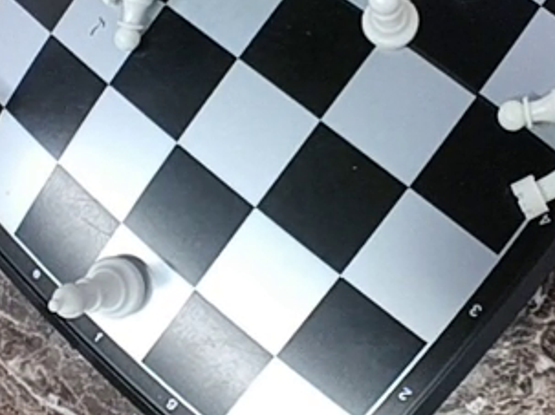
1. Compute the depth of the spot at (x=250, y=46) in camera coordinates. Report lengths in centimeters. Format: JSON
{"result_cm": 18.2}
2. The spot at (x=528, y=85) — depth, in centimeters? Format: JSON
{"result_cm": 16.2}
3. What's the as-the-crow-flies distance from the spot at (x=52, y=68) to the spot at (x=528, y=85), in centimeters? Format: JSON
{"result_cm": 15.2}
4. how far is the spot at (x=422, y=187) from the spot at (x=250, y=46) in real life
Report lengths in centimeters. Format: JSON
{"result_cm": 6.5}
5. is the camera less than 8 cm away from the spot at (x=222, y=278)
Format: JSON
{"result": false}
